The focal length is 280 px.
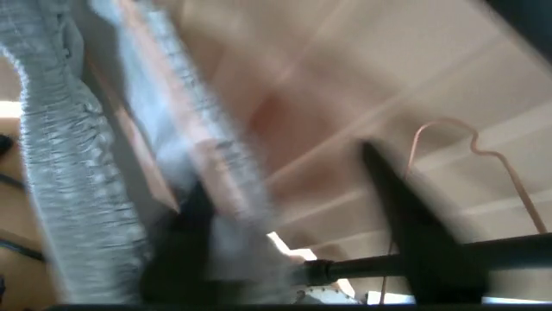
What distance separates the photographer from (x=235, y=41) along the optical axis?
0.481 meters

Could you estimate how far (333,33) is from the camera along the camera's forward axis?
1.389 feet

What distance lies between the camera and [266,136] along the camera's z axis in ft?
2.269

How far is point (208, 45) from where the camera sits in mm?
502

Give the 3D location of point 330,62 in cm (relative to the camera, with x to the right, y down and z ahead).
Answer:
(9.2, -15.3, 46.7)

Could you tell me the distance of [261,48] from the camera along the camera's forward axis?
48.2 cm

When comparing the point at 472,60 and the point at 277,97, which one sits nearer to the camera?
the point at 472,60

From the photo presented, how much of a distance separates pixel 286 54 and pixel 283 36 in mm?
34

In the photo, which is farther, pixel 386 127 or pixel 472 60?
pixel 386 127

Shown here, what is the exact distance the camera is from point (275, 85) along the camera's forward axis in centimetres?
54.4

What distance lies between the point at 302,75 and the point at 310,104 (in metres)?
0.073

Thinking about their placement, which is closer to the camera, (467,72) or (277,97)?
(467,72)

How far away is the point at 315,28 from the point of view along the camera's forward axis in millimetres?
426

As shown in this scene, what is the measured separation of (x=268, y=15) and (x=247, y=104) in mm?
218

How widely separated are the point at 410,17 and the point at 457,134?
25.0 cm

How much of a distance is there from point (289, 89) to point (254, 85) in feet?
0.235

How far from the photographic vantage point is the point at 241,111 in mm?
639

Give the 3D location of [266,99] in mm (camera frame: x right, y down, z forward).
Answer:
(-17, -114, 584)

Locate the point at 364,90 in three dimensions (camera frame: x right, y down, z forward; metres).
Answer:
(0.156, -0.114, 0.494)

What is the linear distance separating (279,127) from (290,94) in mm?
108

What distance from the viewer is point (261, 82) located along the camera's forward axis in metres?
0.547
